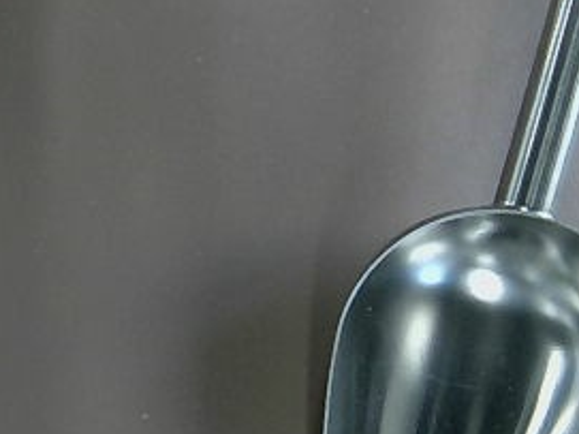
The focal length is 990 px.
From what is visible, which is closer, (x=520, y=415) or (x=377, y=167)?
(x=520, y=415)

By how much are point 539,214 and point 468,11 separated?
0.292ft

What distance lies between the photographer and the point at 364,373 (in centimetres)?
32.5

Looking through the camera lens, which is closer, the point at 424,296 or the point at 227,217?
the point at 424,296

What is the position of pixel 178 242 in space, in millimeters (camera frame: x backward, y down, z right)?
(-347, 9, -39)

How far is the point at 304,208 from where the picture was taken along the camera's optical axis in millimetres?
354

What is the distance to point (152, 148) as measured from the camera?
349 millimetres

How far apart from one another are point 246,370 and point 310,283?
0.126 feet

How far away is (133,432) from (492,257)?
0.13 m

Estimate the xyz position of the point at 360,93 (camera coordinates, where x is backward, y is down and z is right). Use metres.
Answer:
(-0.361, -0.044, 0.025)

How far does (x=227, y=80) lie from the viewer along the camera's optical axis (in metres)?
0.35

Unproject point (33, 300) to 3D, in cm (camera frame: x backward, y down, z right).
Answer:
(-33.9, 2.9, -9.0)

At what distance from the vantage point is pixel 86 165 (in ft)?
1.13

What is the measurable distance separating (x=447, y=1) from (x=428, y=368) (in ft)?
0.43

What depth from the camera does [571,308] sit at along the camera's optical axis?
1.083ft

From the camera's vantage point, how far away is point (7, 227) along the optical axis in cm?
34.0

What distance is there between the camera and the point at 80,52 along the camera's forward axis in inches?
13.72

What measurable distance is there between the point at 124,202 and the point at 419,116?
4.31 inches

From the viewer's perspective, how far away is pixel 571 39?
0.32 meters

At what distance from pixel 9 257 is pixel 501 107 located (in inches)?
7.20
